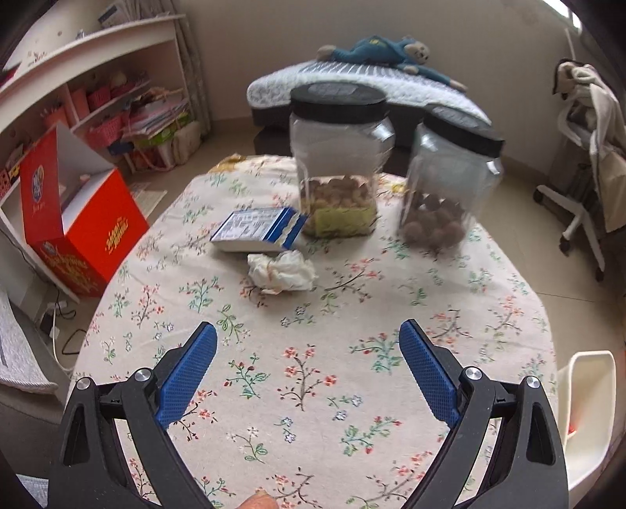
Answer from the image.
<question>The spot at pixel x=216, y=305 is less than 32 centimeters from camera, true? Answer yes or no.</question>
<answer>yes</answer>
<question>I need to know: is the small blue-and-white carton at x=256, y=229 over 12 centimeters from the camera? Answer yes or no.</question>
<answer>yes</answer>
<question>What's the distance to the crumpled white tissue wad at x=283, y=272 from the camera position, in centimetres?</question>
<answer>22.1</answer>
<question>Compare the round table at x=313, y=391 with the spot at pixel x=371, y=329: which one is closer to the camera?</question>
<answer>round table at x=313, y=391</answer>
<question>What's farther from the viewpoint: the spot at pixel x=190, y=431 or the spot at pixel x=465, y=105?</question>
<answer>spot at pixel x=465, y=105</answer>
<question>farther from camera: the spot at pixel x=344, y=100 or the spot at pixel x=424, y=132?</question>
<answer>spot at pixel x=424, y=132</answer>
<question>Q: distance between the round table at x=313, y=391 and the crumpled white tissue wad at x=283, y=272, in centimetres?</question>
<answer>11.1</answer>
